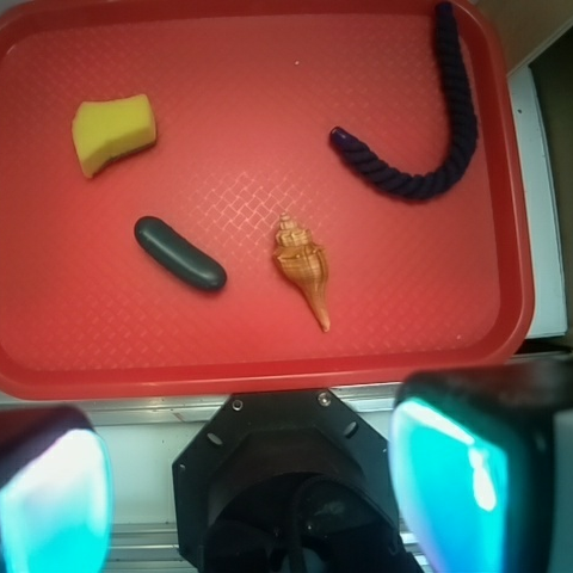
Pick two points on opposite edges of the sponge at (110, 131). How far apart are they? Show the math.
Physical size ≈ 5.8 cm
Opposite edges: (74, 144), (154, 117)
Size in the image = √((154 - 74)² + (144 - 117)²) = 84 px
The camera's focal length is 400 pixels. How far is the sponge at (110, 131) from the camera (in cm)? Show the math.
Depth = focal length × physical size / size in the image = 400 × 5.8 / 84 = 27.6 cm
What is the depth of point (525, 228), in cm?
27.2
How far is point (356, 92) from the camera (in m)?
0.286
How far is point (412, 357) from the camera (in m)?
0.273
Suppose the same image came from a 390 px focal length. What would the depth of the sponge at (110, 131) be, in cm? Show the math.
Depth = focal length × physical size / size in the image = 390 × 5.8 / 84 = 26.9 cm
